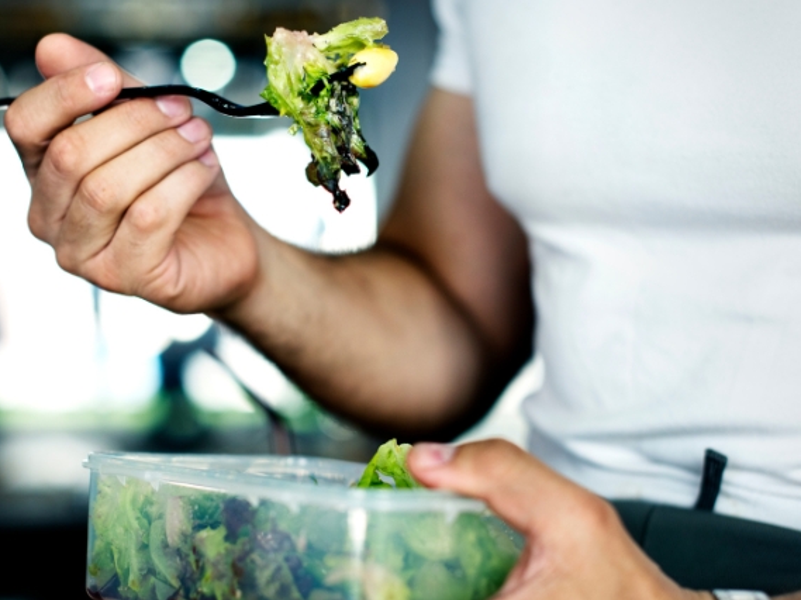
how far apart the green vegetable at [324, 96] and the black fork at [178, 90]
[cm]
6.6 centimetres
Of the spot at pixel [383, 423] and the black fork, which is a longer way from the camera?
the spot at pixel [383, 423]
What's the camera's distance to the green vegetable at [324, 96] (cm)?
67.2 centimetres
Quick one: depth of the spot at pixel [721, 404] (cm)?
71.2 centimetres
